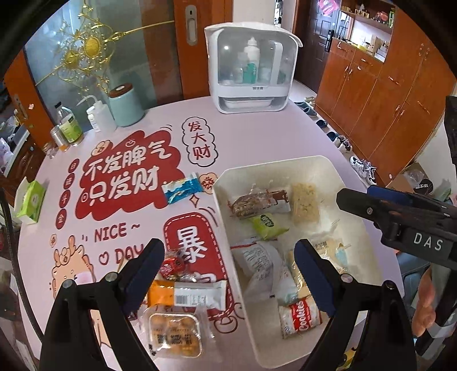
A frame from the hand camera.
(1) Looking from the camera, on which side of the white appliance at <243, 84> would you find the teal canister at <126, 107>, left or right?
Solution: Left
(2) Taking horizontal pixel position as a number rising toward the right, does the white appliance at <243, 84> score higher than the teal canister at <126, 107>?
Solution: Yes
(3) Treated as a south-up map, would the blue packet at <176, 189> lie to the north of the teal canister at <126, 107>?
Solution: Yes
